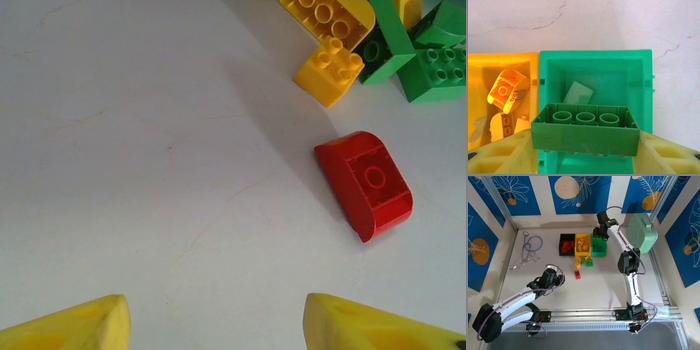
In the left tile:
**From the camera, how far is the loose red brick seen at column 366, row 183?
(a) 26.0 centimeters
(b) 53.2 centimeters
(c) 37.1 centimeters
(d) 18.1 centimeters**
(d) 18.1 centimeters

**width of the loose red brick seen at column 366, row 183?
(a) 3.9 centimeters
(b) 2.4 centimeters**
(a) 3.9 centimeters

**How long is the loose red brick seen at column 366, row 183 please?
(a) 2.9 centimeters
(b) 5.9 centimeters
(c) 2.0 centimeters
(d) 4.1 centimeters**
(b) 5.9 centimeters

